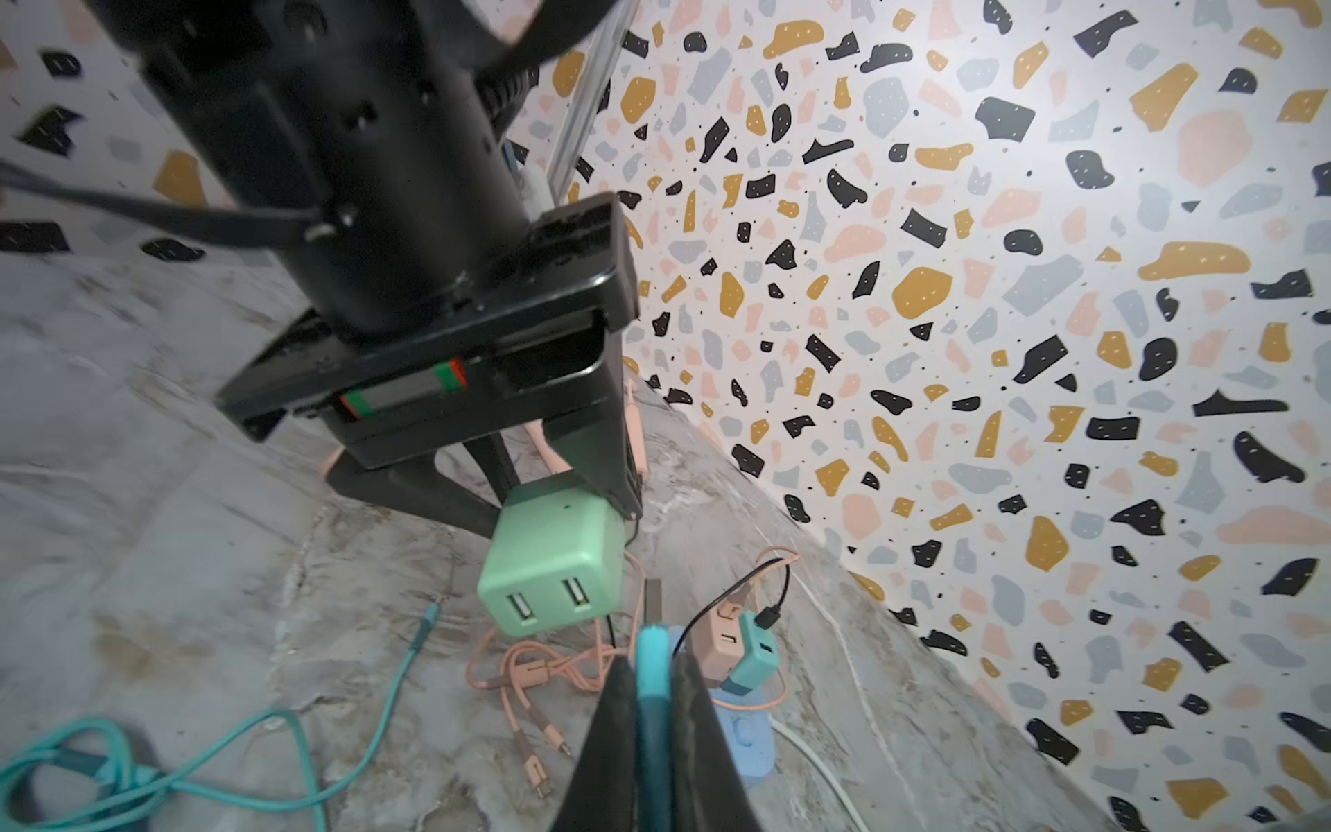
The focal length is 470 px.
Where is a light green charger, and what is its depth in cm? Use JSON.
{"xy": [552, 573], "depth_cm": 13.6}
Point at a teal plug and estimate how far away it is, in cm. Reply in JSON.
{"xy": [760, 663], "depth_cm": 34.5}
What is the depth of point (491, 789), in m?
0.273
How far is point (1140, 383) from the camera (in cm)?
50.3
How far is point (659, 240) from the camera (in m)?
0.752
